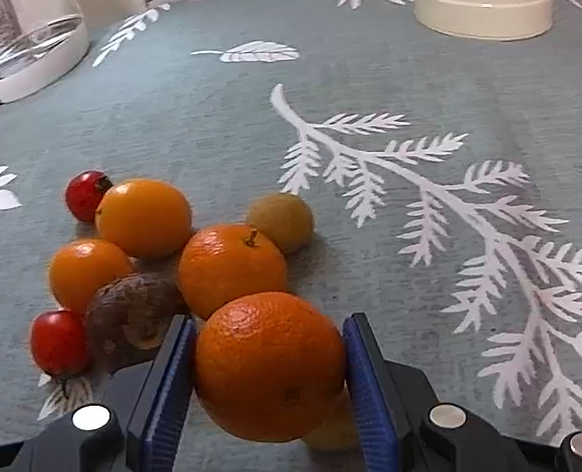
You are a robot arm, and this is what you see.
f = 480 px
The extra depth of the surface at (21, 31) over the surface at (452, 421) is 376 mm.
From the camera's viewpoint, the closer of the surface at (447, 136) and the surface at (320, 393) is the surface at (320, 393).
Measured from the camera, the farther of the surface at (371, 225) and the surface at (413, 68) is the surface at (413, 68).
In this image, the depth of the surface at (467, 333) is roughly 158 mm.
